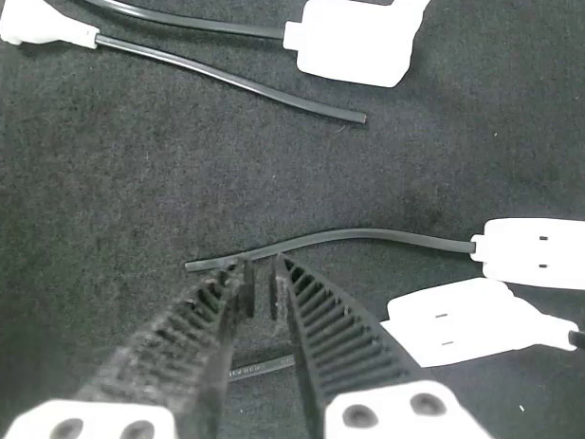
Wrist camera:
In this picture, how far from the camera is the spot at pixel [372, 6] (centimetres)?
It's about 18.5 cm away.
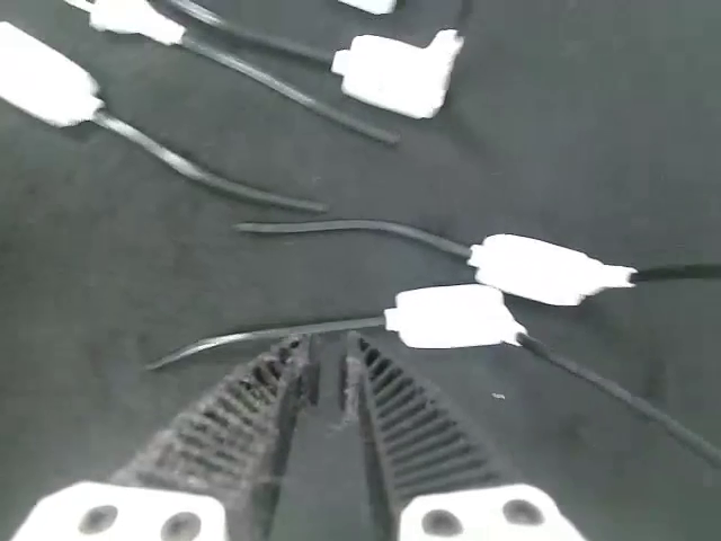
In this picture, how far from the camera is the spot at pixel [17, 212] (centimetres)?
It's about 26.3 cm away.
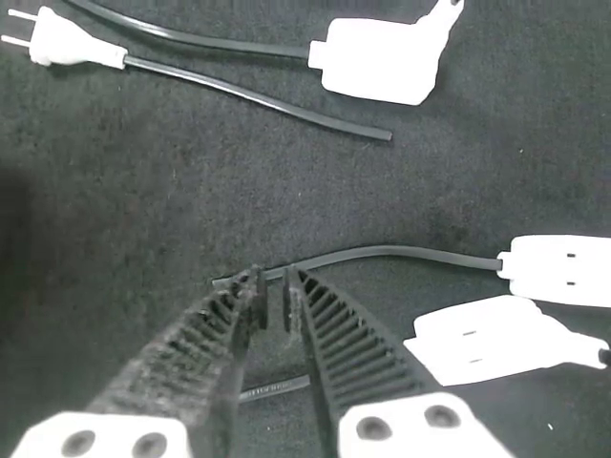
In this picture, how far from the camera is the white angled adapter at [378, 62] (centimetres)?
It's about 19.1 cm away.
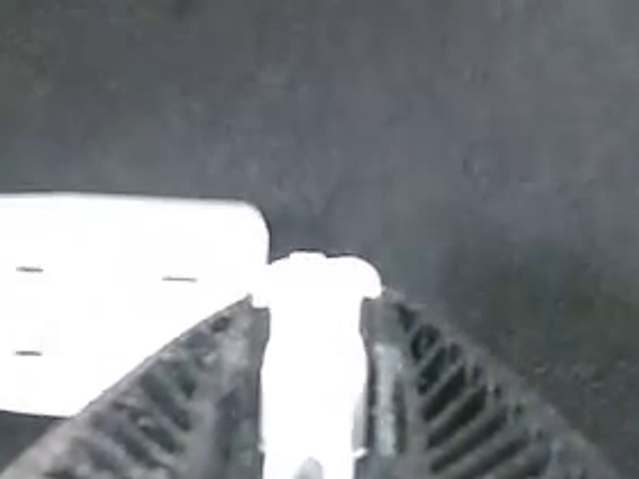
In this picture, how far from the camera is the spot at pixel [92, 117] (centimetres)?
It's about 16.2 cm away.
